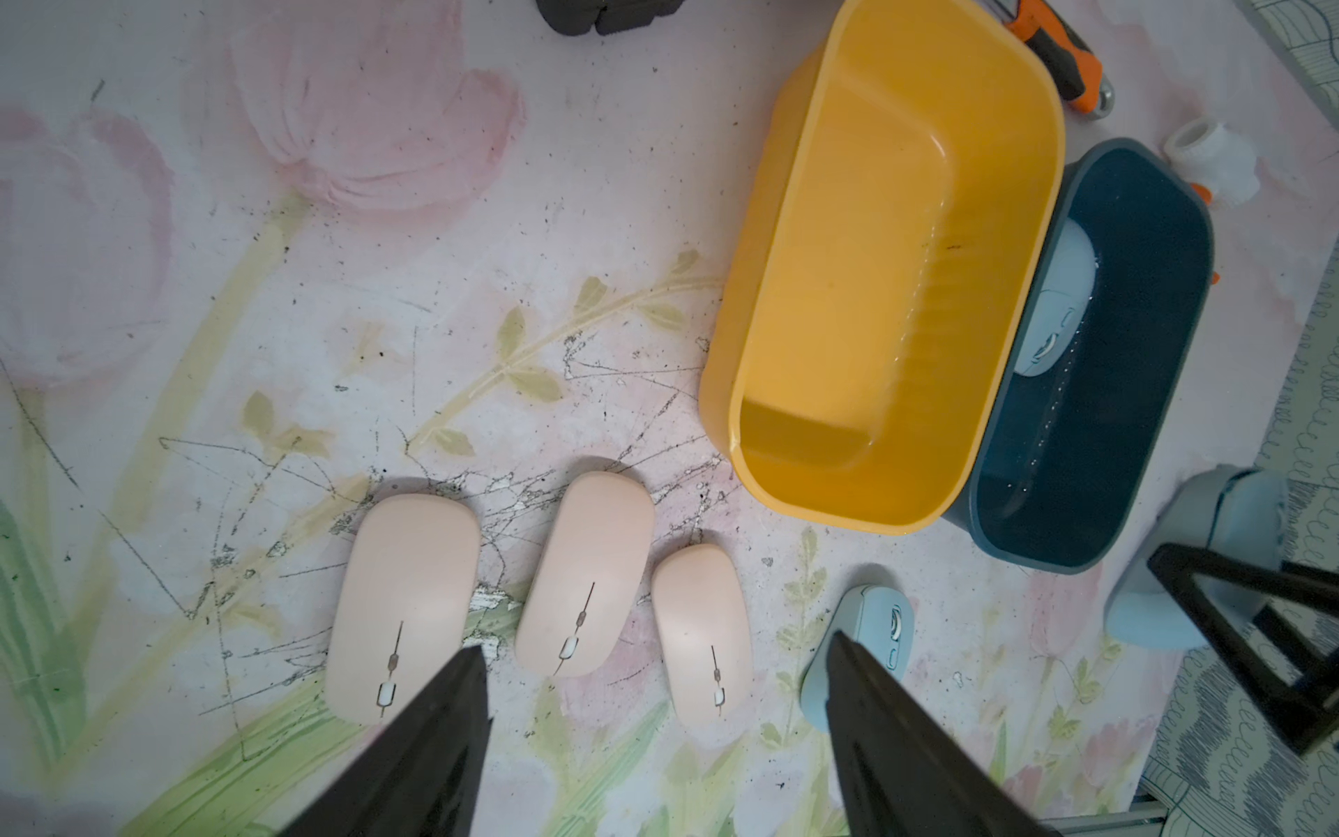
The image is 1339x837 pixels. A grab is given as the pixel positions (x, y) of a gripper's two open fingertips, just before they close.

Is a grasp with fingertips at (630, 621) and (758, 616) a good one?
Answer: Yes

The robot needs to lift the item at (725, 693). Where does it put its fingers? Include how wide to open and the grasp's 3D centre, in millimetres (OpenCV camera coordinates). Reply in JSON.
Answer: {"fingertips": [[641, 655], [752, 605]], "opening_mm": 78, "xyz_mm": [24, 130, 295]}

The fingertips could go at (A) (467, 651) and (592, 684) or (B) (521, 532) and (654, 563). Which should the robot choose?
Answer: B

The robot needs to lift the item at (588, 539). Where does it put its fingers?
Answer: [[515, 554], [644, 585]]

